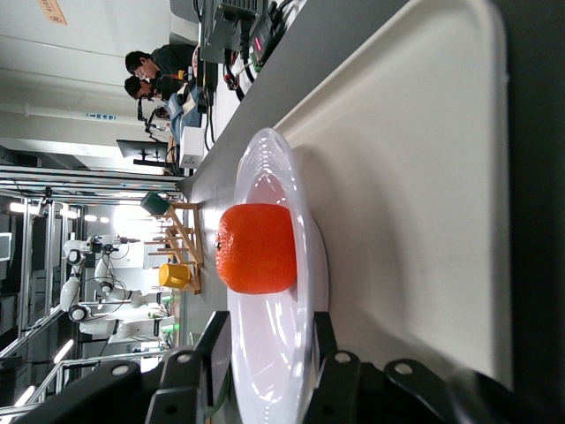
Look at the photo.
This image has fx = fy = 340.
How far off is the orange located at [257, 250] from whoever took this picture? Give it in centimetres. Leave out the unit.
22.0

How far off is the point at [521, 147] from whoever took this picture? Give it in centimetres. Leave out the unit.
10.3

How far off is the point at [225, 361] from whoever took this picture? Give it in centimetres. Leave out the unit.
15.6

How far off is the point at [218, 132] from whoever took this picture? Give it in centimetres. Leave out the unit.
81.5

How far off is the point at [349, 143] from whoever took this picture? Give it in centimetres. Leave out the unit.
19.8

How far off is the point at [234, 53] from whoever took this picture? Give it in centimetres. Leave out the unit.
55.7

